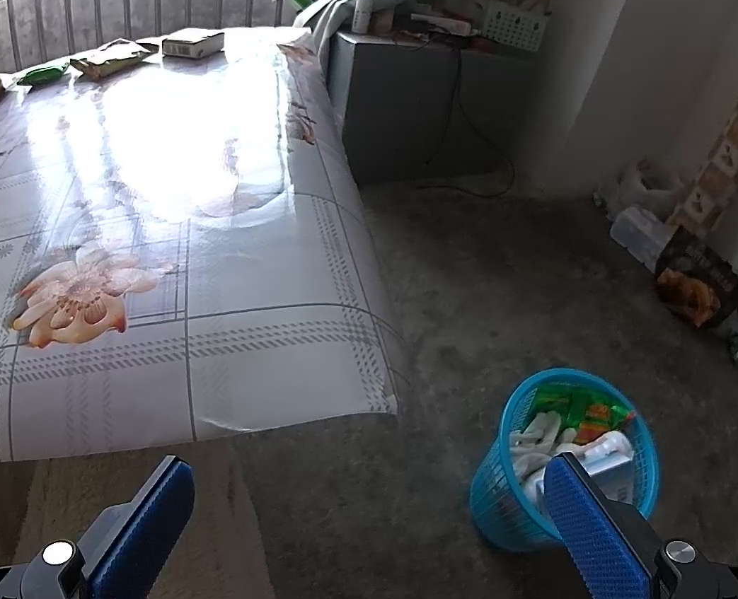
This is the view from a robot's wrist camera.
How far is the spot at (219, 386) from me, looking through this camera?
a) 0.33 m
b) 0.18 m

b

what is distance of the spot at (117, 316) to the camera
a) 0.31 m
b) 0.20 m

b

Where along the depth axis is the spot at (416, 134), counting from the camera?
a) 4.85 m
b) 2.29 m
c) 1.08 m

c

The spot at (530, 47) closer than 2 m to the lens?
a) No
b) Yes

b

